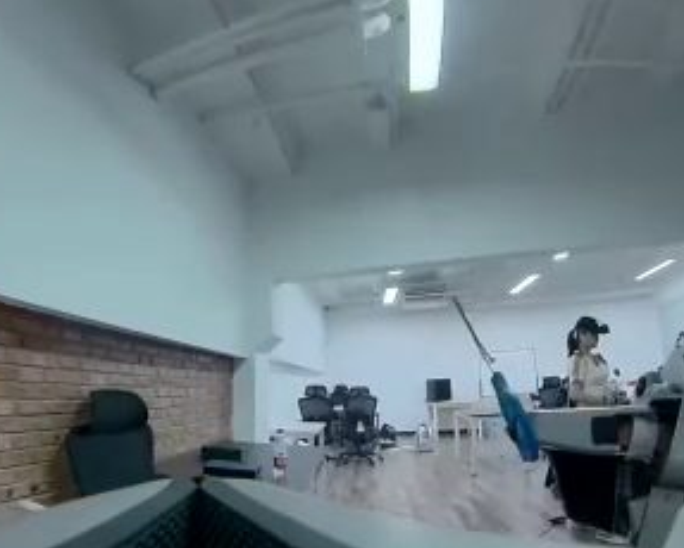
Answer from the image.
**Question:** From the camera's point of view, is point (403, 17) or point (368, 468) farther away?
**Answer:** Point (368, 468) lies farther out.

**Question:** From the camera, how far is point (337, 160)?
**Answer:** Maybe 11.4 feet.

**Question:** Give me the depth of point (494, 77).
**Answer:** Maybe 9.4 feet.

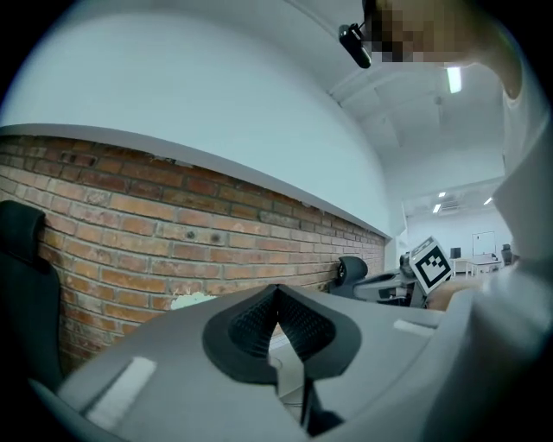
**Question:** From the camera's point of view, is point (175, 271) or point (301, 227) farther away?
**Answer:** Point (301, 227) lies farther out.

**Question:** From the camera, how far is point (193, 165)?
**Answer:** Maybe 1.3 feet.

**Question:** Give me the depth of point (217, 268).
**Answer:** Maybe 1.4 feet.

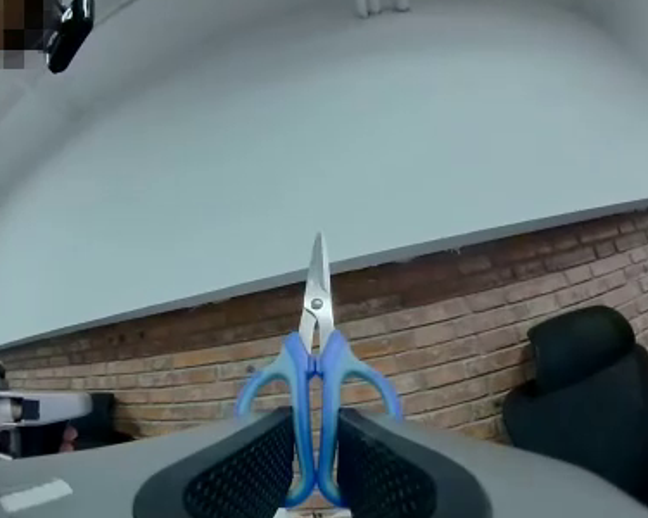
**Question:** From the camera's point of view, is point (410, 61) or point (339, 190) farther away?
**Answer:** Point (410, 61) lies farther out.

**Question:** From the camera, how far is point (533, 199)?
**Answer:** Maybe 2.1 feet.

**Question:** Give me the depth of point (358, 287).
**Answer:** Maybe 2.5 feet.

